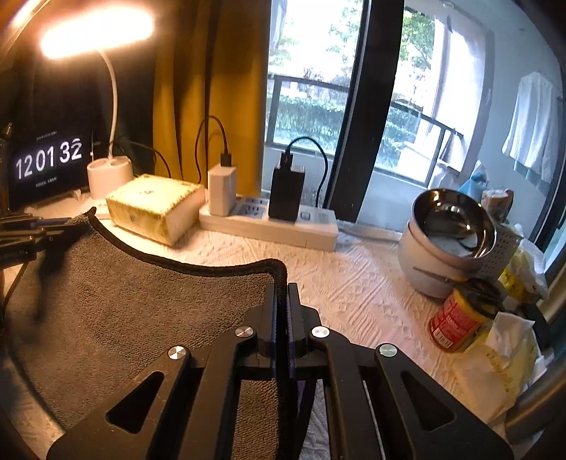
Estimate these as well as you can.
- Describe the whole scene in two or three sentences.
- A cluttered table stands by a window, with a brown cloth with a dark edge held up in front of the camera. Behind the cloth are a lit lamp, a digital clock display, a power strip with plugs, a metal bowl and a can. Yellow curtains hang beside the window, and greenery is visible outside.
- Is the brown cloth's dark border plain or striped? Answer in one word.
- Plain
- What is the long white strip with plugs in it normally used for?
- It is used to supply electricity to several devices from one outlet.
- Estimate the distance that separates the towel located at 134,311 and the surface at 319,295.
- The segment joining the towel located at 134,311 and the surface at 319,295 has a length of 18.1 centimetres.
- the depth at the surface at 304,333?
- The surface at 304,333 lies at roughly 7.7 centimetres from the camera.
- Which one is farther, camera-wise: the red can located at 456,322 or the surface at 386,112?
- Between the red can located at 456,322 and the surface at 386,112, the object deeper in the scene is the surface at 386,112.
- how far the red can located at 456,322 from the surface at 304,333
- The distance of the red can located at 456,322 from the surface at 304,333 is about 18.0 centimetres.
